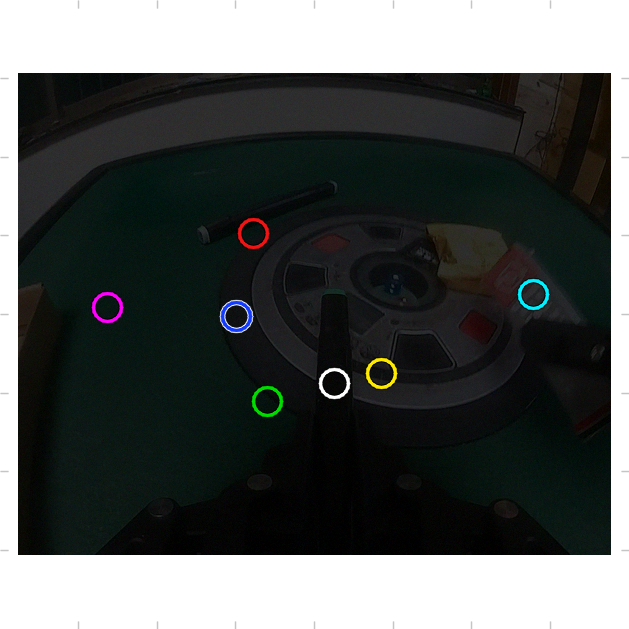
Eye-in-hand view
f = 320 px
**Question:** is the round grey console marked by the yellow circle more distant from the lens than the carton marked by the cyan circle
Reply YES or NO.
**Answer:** YES

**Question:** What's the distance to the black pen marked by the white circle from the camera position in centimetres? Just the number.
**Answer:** 11.8

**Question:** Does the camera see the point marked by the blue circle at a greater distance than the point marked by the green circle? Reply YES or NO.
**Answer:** YES

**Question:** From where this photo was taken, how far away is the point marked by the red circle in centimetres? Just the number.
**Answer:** 24.3

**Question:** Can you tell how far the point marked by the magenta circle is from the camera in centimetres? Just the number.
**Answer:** 18.3

